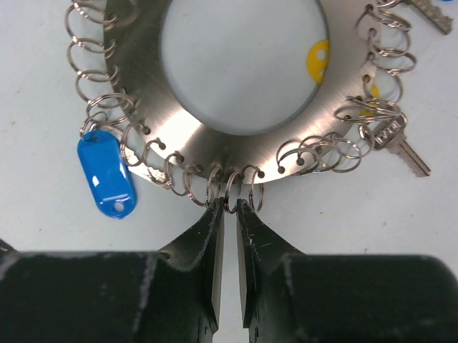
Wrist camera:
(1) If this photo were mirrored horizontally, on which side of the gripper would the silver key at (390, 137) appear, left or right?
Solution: left
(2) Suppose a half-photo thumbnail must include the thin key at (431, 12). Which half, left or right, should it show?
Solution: right
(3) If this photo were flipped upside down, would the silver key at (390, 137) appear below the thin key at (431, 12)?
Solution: no
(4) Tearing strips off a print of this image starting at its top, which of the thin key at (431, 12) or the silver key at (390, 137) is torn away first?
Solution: the thin key
